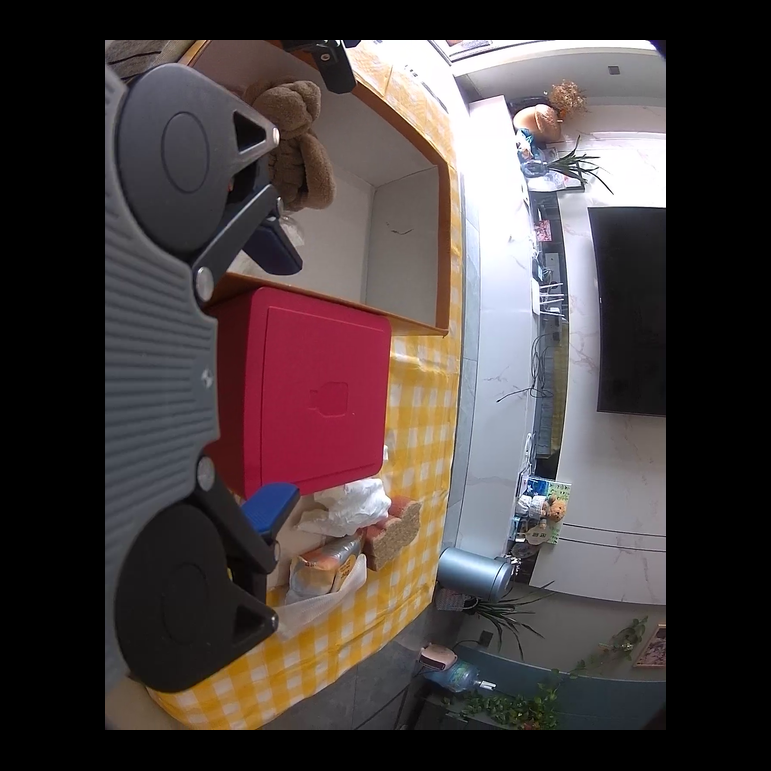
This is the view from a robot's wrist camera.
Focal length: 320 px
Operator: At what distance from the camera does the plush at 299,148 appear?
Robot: 19.4cm.
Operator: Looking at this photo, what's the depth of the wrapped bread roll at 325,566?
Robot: 29.7cm.
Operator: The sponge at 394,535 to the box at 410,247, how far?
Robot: 36.4cm.
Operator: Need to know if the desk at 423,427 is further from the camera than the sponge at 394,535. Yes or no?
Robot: Yes.
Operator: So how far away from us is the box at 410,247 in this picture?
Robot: 33.5cm.
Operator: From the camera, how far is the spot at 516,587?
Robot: 164.3cm.
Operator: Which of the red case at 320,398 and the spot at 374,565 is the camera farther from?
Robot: The spot at 374,565.
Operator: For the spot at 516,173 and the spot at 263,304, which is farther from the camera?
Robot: The spot at 516,173.
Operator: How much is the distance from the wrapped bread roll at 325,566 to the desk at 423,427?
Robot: 27.1cm.
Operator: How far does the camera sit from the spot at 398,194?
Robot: 34.6cm.
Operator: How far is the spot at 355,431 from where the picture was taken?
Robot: 21.3cm.
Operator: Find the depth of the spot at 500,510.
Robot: 155.9cm.
